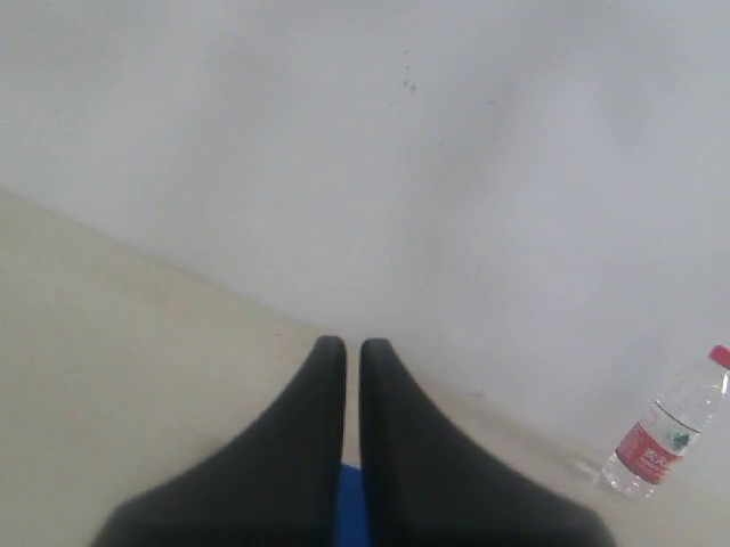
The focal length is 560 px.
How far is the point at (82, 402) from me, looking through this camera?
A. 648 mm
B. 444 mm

B

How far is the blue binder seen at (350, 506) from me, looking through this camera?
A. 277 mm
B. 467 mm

B

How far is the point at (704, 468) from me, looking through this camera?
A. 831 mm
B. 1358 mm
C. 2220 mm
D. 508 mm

A

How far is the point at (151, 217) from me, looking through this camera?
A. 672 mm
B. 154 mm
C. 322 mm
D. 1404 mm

A

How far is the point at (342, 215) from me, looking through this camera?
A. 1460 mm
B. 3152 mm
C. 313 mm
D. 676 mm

D

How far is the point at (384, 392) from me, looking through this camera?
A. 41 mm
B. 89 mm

B

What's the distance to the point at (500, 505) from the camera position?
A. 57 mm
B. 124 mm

A

